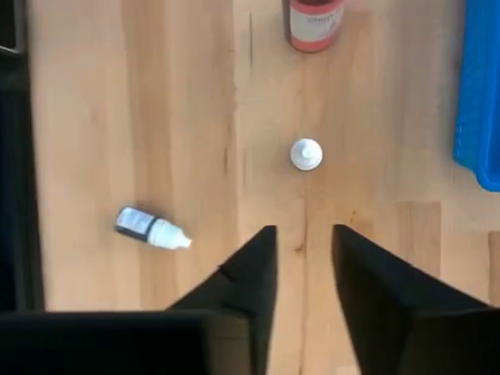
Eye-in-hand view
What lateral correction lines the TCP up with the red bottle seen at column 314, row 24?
0.7 cm right.
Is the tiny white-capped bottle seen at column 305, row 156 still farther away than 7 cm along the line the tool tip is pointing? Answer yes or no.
Yes.
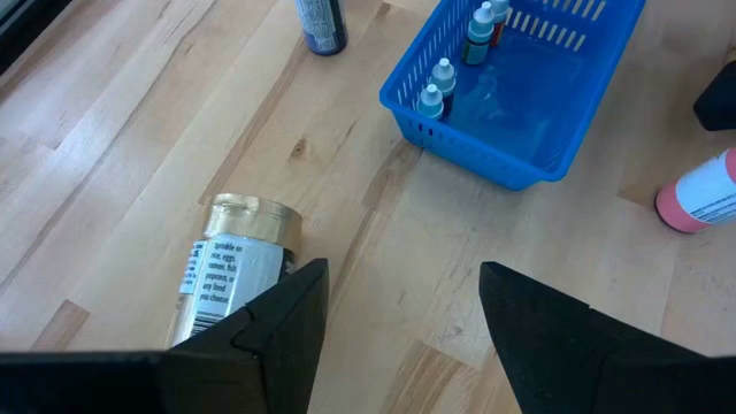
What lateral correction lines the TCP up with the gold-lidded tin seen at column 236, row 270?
7.9 cm left.
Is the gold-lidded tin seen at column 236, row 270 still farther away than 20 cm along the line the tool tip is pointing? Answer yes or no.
No.
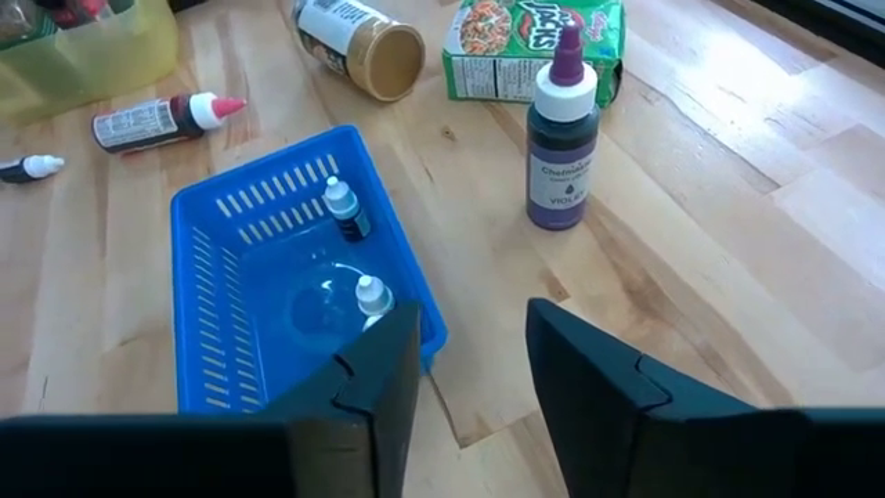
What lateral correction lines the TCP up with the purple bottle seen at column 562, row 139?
4.7 cm right.
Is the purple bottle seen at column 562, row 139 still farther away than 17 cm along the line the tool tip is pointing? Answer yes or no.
No.
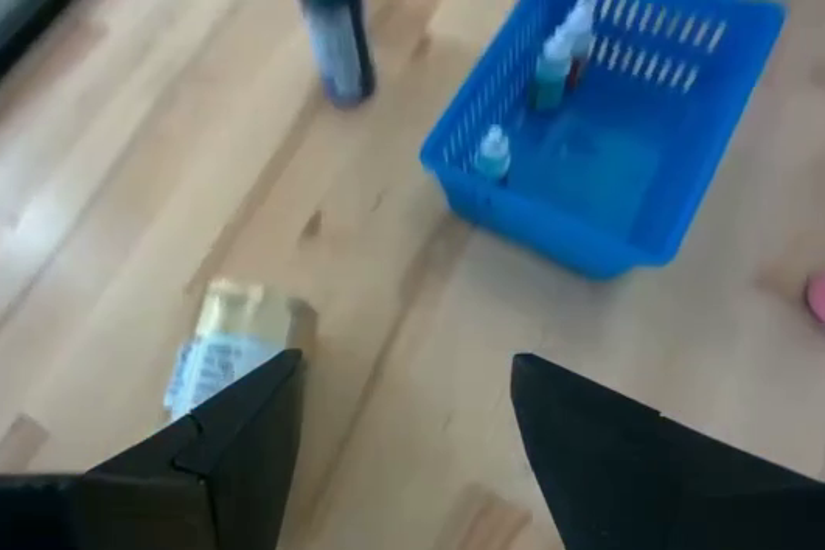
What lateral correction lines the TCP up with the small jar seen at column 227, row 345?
6.5 cm left.
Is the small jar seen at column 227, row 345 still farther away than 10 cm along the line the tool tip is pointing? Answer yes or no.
No.
